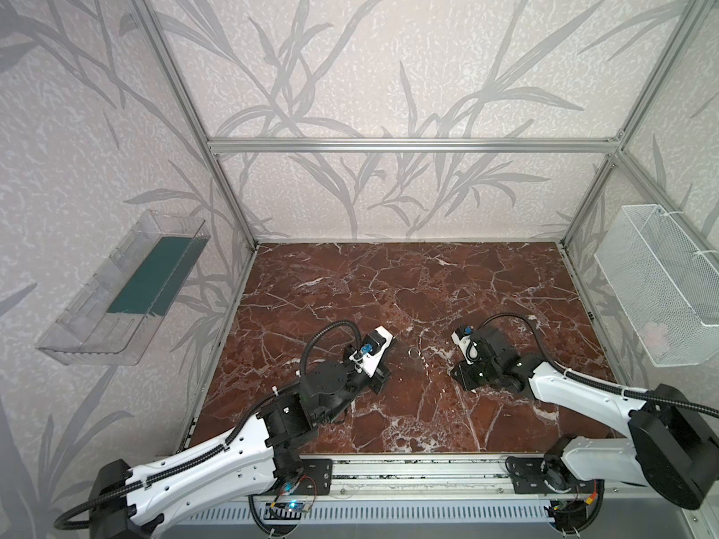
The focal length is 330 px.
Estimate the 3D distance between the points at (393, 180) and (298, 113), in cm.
34.4
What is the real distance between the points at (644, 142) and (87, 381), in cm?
140.3
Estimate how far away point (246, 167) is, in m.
1.036
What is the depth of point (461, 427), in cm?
82.9
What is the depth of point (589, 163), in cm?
103.8
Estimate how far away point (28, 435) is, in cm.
51.7
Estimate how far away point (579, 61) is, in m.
0.825
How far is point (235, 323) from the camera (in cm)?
101.5
